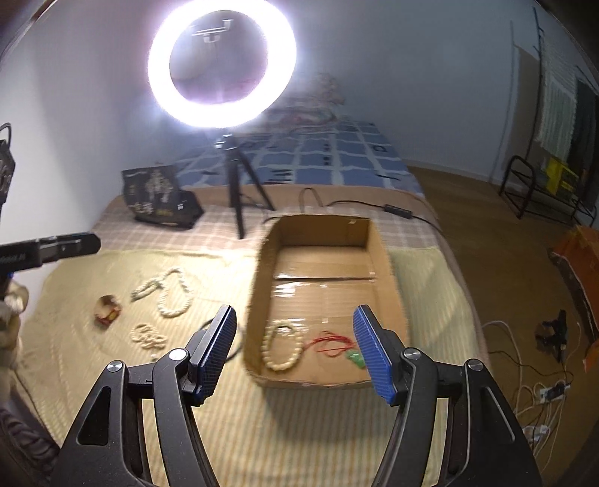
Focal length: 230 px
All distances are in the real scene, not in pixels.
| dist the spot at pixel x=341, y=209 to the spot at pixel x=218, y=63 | 0.39 meters |
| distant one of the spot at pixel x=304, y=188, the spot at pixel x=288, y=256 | the spot at pixel x=304, y=188 |
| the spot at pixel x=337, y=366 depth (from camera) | 0.25 meters |
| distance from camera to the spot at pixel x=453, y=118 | 1.18 meters |
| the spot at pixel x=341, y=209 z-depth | 0.50 meters |
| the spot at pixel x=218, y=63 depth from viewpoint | 0.27 meters |
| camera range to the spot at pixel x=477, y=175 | 1.40 meters |
